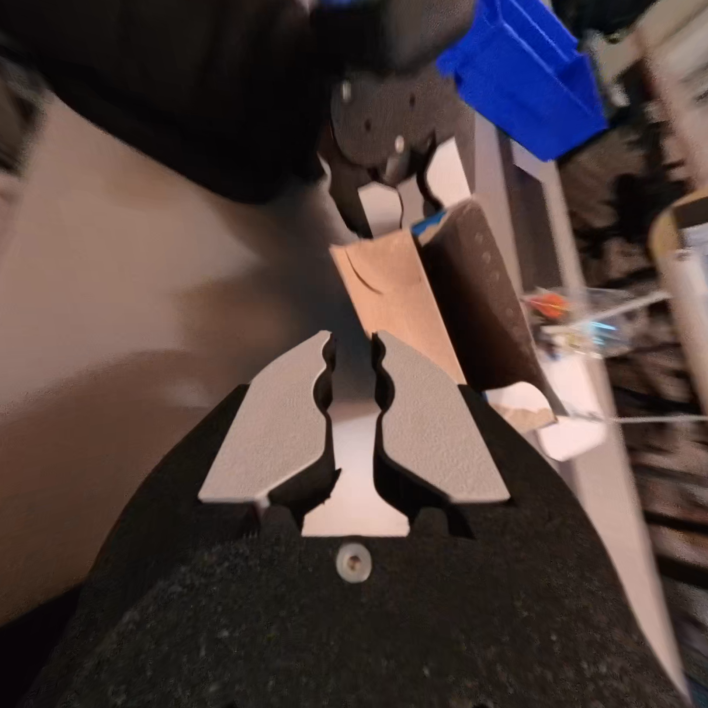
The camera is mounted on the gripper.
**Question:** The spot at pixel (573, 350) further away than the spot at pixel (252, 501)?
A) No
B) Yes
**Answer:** B

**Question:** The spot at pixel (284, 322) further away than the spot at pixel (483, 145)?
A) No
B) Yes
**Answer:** A

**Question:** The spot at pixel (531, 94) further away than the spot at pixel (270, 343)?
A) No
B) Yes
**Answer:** B

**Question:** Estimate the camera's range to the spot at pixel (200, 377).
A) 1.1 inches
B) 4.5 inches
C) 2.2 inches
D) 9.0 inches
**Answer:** D

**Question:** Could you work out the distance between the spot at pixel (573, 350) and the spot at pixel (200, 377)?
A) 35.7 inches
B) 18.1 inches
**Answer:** B

